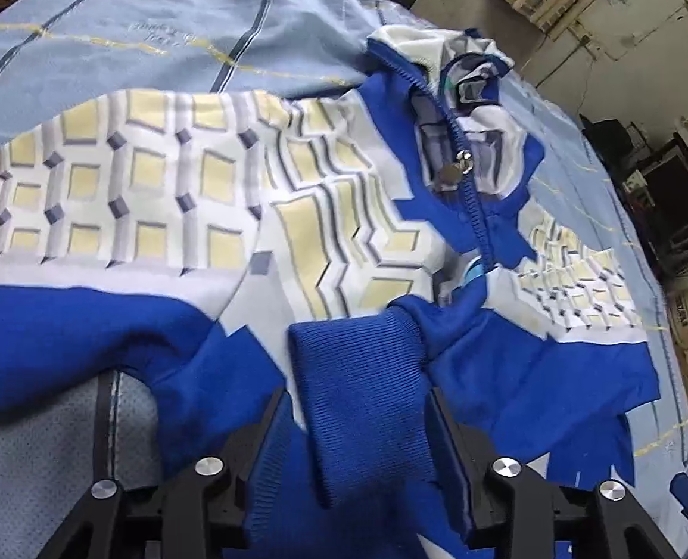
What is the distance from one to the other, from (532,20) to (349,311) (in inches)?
49.50

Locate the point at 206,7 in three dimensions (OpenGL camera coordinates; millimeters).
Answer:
(-118, 232, -231)

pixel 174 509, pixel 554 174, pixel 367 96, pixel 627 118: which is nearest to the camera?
pixel 174 509

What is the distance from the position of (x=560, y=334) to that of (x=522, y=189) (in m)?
0.11

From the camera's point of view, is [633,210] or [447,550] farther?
[633,210]

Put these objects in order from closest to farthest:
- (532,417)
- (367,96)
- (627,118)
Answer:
(532,417) < (367,96) < (627,118)

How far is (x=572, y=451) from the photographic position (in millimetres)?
186

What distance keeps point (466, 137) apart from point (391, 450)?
0.714 ft

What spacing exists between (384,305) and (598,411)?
0.16 meters

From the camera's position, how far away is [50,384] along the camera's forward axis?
84mm

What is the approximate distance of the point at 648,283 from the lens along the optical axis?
0.44m

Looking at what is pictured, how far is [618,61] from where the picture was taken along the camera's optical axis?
1006mm

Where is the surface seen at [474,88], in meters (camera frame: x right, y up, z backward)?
(0.112, 0.170, -0.277)

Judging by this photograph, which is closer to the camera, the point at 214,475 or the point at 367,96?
the point at 214,475

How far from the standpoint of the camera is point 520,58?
111.2 centimetres

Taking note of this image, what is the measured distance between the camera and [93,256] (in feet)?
0.38

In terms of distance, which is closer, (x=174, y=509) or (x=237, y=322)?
(x=174, y=509)

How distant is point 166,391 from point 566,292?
0.900 feet

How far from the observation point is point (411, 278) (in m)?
0.18

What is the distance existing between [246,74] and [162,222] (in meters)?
0.14

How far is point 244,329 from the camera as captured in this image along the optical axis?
125 mm

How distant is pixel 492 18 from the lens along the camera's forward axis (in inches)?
39.21

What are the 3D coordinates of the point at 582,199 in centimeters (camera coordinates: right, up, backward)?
(33.5, 11.9, -43.2)
